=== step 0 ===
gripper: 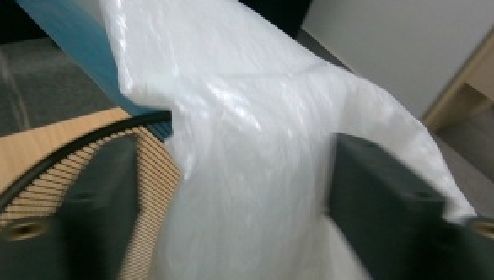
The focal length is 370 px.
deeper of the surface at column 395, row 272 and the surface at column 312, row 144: surface at column 312, row 144
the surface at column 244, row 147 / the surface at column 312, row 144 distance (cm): 1.9
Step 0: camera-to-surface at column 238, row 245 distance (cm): 9.3
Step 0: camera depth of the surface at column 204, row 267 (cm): 9.4
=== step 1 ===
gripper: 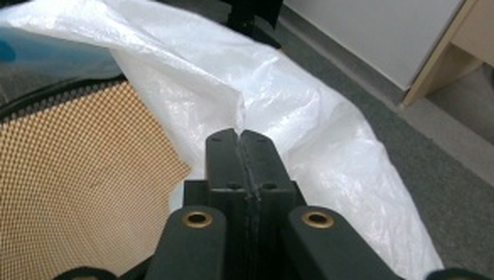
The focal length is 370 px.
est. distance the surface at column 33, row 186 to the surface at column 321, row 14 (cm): 159.0
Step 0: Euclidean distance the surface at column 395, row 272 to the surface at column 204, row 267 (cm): 4.4
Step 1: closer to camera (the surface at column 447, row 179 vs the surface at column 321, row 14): surface at column 447, row 179
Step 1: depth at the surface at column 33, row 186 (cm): 44.4
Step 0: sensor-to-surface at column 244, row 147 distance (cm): 9.3
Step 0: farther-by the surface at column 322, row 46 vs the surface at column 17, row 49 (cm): 38.2
